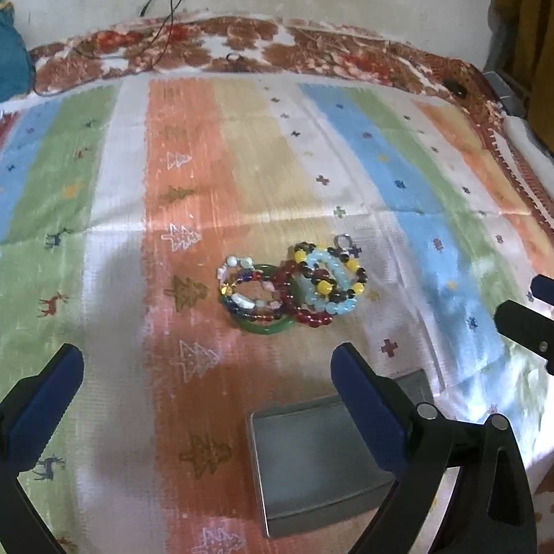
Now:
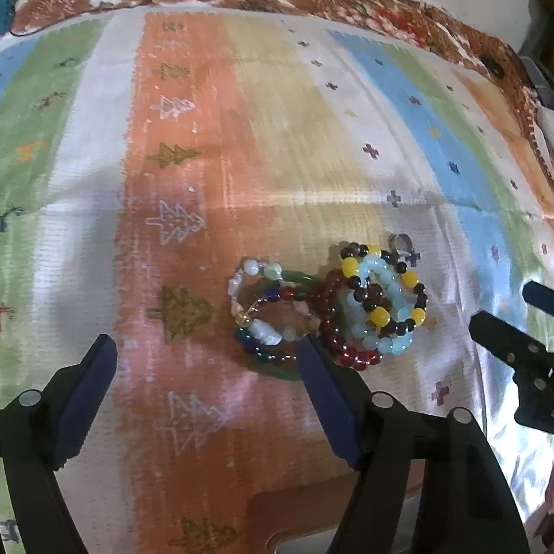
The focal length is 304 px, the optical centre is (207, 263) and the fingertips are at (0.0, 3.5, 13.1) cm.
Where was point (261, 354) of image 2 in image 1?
[240, 313]
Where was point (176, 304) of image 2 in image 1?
[183, 287]
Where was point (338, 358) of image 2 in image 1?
[294, 316]
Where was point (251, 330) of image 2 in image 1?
[233, 299]
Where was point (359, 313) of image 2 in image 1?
[309, 286]
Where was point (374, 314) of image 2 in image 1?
[319, 285]
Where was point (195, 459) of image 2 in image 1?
[199, 386]
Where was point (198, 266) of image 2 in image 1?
[197, 263]
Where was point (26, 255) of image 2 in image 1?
[78, 259]
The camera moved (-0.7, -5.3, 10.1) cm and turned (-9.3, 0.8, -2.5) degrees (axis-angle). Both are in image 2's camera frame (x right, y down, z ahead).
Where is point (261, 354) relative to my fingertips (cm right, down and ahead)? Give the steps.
In image 1: (240, 313)
Lens distortion: small
Without the rotation = (240, 313) rotated by (9.3, -0.8, 2.5) degrees = (234, 264)
Disparity in y = 264 − 354 = -90 px
Pixels from centre = 264 − 263 = 1 px
Depth = (focal length × move down − pixels from centre × move ahead) ÷ disparity = (304 × (-5.3) − 1 × 10.1) ÷ (-90) = (-1611.2 − 10.1) ÷ (-90) = -1621.3 ÷ (-90) = 18.0 cm
Right of the camera ≈ 3.3 cm
Down from the camera ≈ 5.7 cm
From the fingertips = (right, down, depth) − fingertips = (3.3, 5.7, 18.0) − (0.0, 3.5, 13.1) = (3.3, 2.2, 4.9) cm
Between the fingers? no
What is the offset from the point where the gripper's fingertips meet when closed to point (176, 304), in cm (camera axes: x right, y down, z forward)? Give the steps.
In image 1: (183, 287)
Lens distortion: small
Without the rotation = (183, 287) rotated by (9.3, -0.8, 2.5) degrees = (179, 236)
Disparity in y = 236 − 304 = -68 px
Pixels from centre = 236 − 263 = -27 px
Depth = (focal length × move down − pixels from centre × move ahead) ÷ disparity = (304 × (-5.3) − (-27) × 10.1) ÷ (-68) = (-1611.2 − (-272.7)) ÷ (-68) = -1338.5 ÷ (-68) = 19.7 cm
Right of the camera = (x − centre x) × depth ÷ focal length = (176 − 207) × 19.7 ÷ 304 = -2.0 cm
Down from the camera = (y − centre y) × depth ÷ focal length = (304 − 263) × 19.7 ÷ 304 = 2.7 cm
From the fingertips = (right, down, depth) − fingertips = (-2.0, 2.7, 19.7) − (0.0, 3.5, 13.1) = (-2.0, -0.8, 6.6) cm
Between the fingers? no
